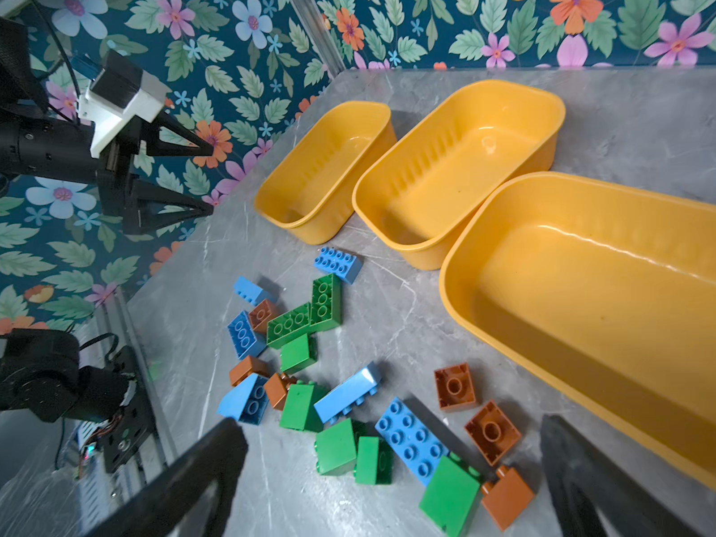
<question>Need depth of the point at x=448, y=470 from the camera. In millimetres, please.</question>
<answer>223 millimetres</answer>
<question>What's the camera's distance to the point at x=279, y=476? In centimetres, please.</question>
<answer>32.4 centimetres</answer>
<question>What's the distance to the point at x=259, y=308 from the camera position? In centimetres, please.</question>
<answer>44.0 centimetres</answer>
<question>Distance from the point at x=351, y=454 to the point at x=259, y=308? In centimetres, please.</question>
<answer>24.0 centimetres</answer>
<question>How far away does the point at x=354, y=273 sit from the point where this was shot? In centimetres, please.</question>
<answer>40.5 centimetres</answer>
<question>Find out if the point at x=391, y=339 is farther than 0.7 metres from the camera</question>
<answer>no</answer>
